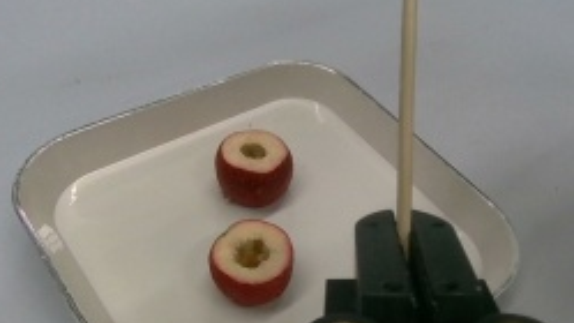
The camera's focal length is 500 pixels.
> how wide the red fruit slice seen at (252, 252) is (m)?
~0.029m
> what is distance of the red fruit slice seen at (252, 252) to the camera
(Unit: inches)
~7.0in
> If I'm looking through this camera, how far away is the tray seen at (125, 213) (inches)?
~7.7in
